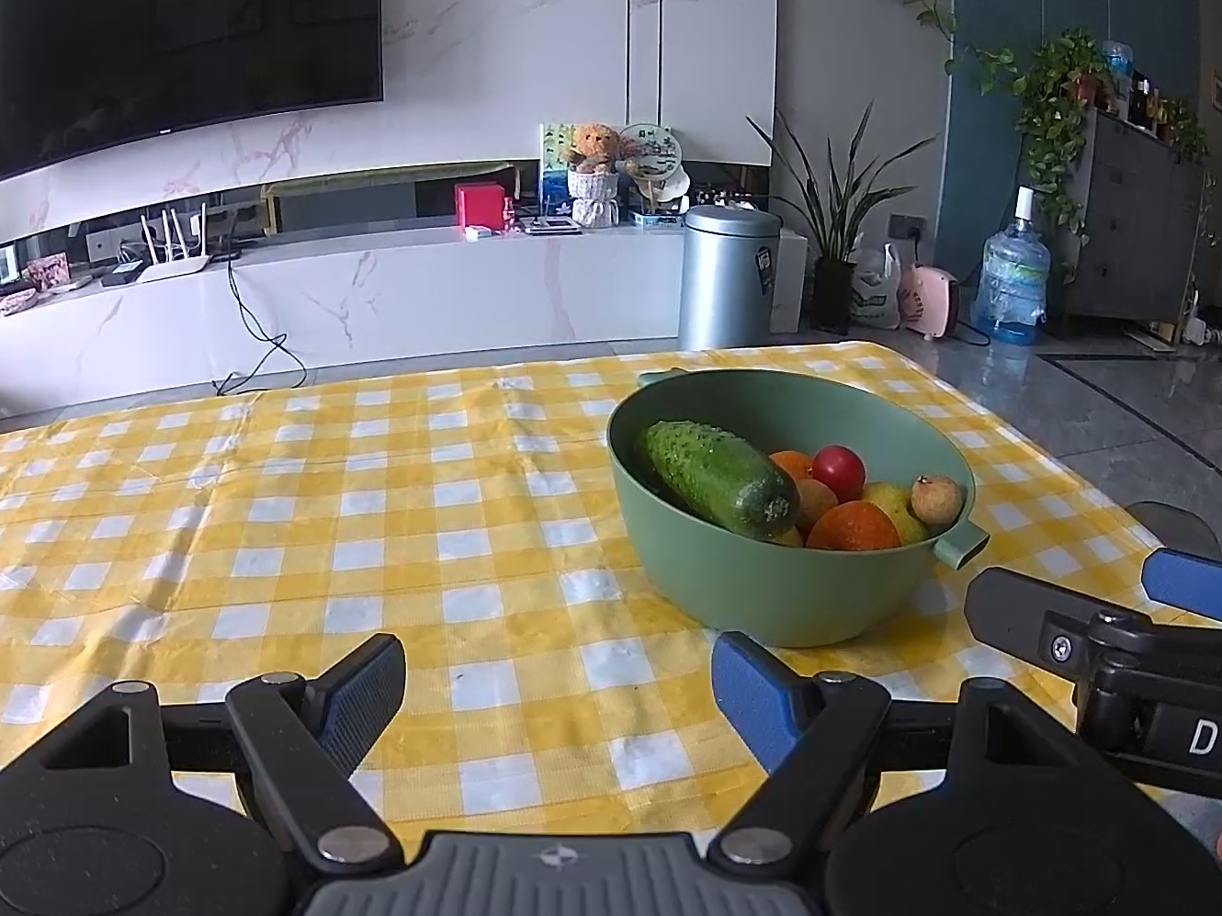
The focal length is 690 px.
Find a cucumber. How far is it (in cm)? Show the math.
Location: (715, 477)
Edge pixels: (699, 517), (739, 437)
Span in pixels = √((739 − 699)² + (517 − 437)²) = 89 px
Actual span ≈ 3.8 cm
Depth = focal length × actual span / span in pixels = 690 × 3.8 / 89 = 29.5 cm
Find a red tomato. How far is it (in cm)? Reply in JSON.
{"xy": [839, 470], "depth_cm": 32.5}
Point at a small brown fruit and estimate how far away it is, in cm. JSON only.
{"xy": [935, 500], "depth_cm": 30.5}
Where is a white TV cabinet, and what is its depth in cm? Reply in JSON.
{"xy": [370, 300], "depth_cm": 170.8}
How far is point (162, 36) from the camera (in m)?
1.32
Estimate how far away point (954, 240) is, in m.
2.24
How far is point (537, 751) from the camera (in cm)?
27.5
